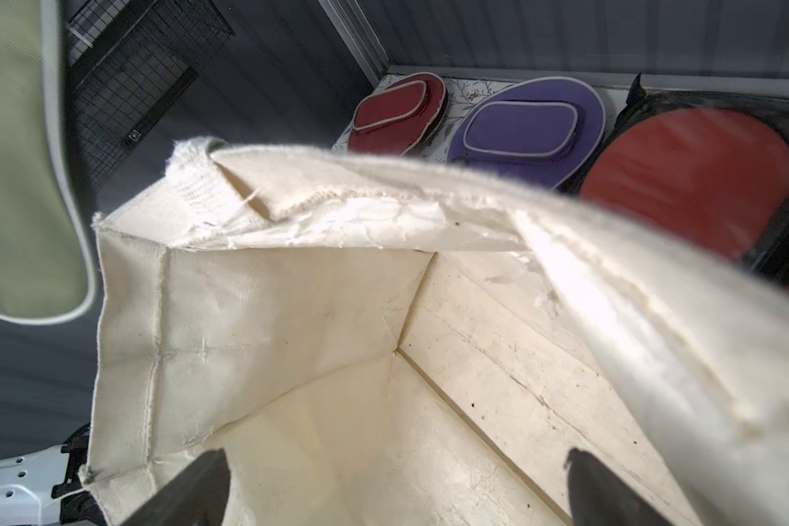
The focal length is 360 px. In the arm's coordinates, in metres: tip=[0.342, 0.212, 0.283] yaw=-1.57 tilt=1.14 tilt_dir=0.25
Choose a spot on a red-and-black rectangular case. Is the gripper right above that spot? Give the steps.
Red-and-black rectangular case: at (692, 175)
Going straight down, the gripper lands at: (558, 519)
Gap right in the picture: about 0.175 m
Gap up in the picture: about 0.242 m
Picture right, in the arm's axes = (cos(yaw), sin(yaw)) = (cos(-1.57), sin(-1.57)) = (0.001, -1.000)
Picture up, in the arm's axes = (-sin(yaw), cos(yaw)) = (1.000, 0.001)
Move = gap right * picture right + gap up * picture up = 0.175 * (0.001, -1.000) + 0.242 * (1.000, 0.001) = (0.242, -0.175) m
New position = tip + move = (0.342, 0.212) + (0.242, -0.175) = (0.584, 0.037) m
Distance to move = sqrt(0.242^2 + (-0.175)^2) = 0.299 m
Lined up (within 0.02 m)? 0.299 >= 0.02, so no
